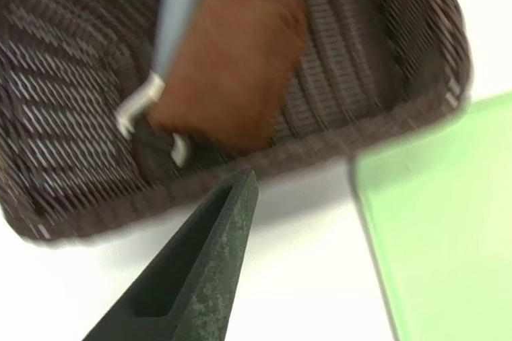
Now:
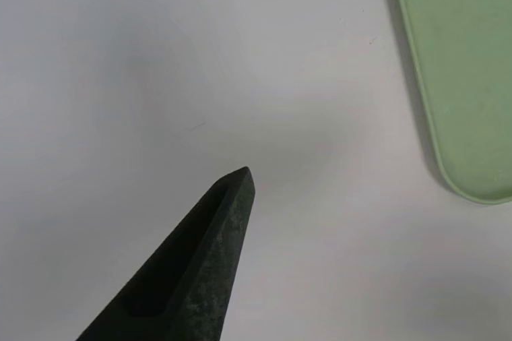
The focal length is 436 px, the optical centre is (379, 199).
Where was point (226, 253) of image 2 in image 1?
on the gripper
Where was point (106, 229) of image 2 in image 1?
out of view
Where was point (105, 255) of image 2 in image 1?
out of view
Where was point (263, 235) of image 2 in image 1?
out of view
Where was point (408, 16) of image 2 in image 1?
[402, 321]
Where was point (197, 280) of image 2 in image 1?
on the gripper
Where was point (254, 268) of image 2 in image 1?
out of view
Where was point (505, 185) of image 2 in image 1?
out of view
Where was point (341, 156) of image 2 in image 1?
out of view
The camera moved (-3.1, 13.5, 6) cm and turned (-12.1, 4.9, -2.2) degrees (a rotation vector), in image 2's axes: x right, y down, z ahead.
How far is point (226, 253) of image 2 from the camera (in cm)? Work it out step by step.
Same point in image 1: it moves with the camera, so can't triangulate
Depth ~ 10.3 cm
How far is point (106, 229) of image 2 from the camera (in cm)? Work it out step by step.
Same point in image 1: out of view, so can't triangulate
Depth ~ 29.8 cm
